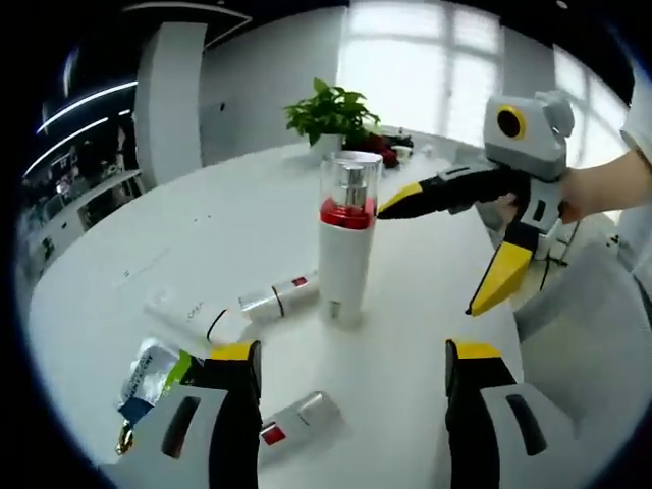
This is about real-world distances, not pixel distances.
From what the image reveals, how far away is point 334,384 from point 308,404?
46 mm

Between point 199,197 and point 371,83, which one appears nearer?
point 199,197

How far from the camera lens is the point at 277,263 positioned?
29.7 cm

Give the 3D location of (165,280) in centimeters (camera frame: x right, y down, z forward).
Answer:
(-27.2, 4.5, 23.7)

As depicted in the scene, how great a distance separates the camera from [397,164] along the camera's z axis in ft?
2.79

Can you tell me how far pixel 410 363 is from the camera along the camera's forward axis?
0.19m

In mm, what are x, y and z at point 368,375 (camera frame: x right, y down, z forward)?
(20, 114, 174)

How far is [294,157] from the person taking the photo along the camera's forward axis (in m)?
0.97

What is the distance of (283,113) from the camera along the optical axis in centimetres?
203.5

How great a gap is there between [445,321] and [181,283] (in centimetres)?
35.5

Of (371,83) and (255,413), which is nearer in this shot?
(255,413)

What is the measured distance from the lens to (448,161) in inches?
54.25

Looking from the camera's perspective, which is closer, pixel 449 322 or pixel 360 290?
pixel 360 290

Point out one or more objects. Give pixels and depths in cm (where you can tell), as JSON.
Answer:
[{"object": "potted plant", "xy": [331, 112], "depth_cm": 73.6}, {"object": "round white table", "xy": [204, 225], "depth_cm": 37.3}, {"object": "tall white bottle", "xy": [345, 255], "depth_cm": 16.1}, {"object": "red label", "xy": [273, 435]}, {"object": "flat packet", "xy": [149, 372]}, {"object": "white tube", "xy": [192, 321], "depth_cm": 17.0}]

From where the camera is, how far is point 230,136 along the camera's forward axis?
232.5 cm

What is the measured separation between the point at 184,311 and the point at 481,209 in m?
1.54

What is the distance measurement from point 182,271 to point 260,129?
2.61m

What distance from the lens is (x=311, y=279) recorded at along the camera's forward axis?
9.31 inches
